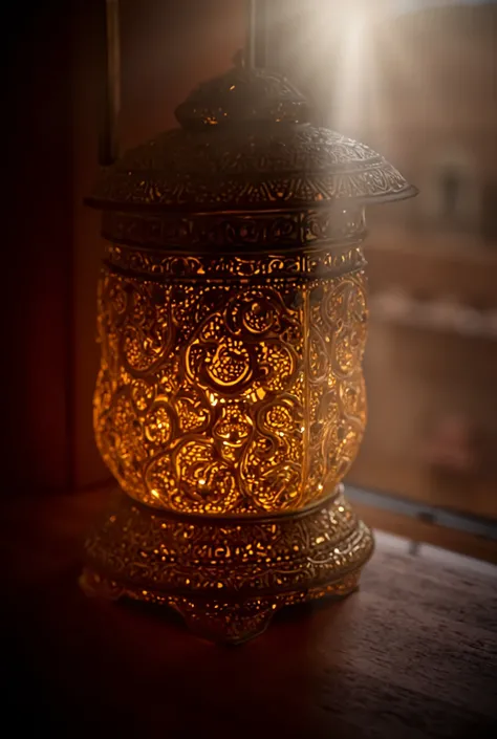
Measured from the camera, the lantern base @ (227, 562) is 69 centimetres away.
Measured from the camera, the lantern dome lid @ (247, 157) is 65 centimetres away.
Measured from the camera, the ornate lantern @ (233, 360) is 66 centimetres away.
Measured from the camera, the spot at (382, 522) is 83 centimetres away.
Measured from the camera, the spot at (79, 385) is 84 centimetres away.
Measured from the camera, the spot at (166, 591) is 70 centimetres away.
